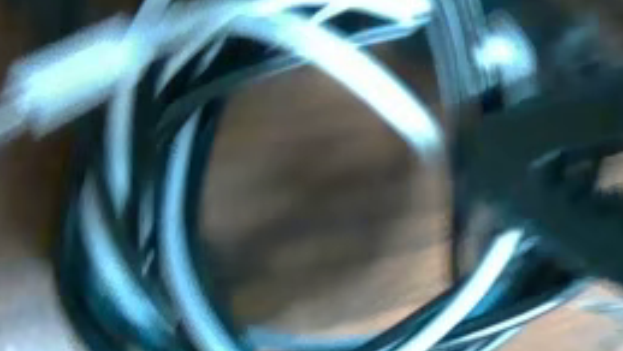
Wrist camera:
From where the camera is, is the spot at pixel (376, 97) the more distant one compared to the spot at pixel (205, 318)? Yes.
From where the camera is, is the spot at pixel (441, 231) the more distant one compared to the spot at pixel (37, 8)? Yes.
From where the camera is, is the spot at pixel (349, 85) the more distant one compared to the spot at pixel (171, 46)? Yes.
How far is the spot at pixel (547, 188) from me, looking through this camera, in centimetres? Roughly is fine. Approx. 13 centimeters.
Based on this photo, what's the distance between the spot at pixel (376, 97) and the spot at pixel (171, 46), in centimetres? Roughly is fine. Approx. 4 centimeters.
